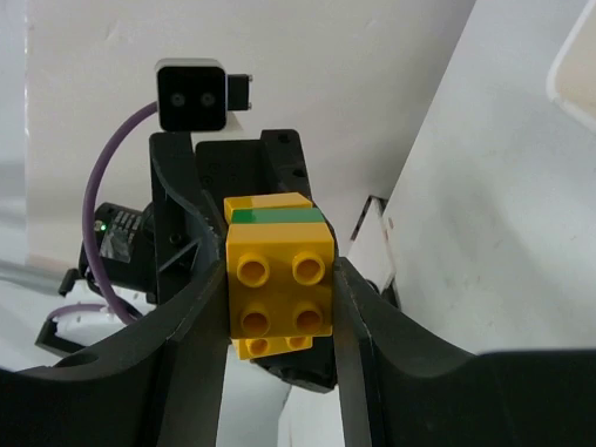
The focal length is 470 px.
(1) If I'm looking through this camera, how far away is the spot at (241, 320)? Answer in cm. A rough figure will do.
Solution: 14 cm.
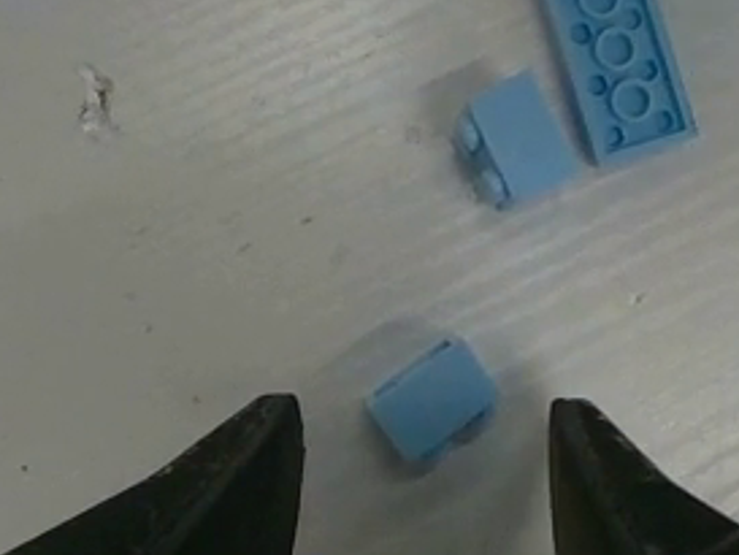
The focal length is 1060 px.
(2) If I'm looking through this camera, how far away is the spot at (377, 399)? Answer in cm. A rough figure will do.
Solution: 14 cm.
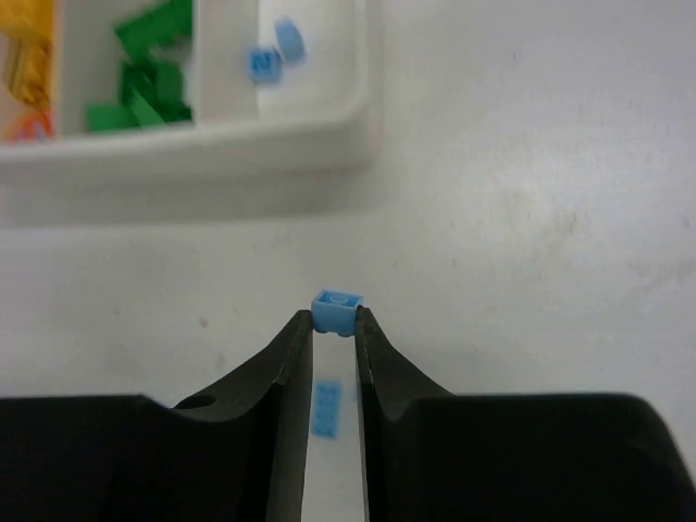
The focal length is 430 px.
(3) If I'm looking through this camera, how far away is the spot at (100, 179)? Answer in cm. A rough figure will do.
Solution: 24 cm.
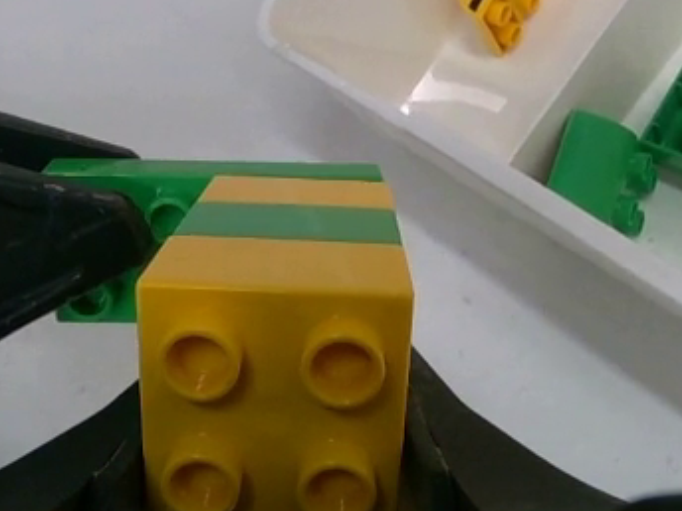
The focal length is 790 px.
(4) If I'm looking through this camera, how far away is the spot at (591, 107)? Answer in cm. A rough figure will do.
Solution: 27 cm.
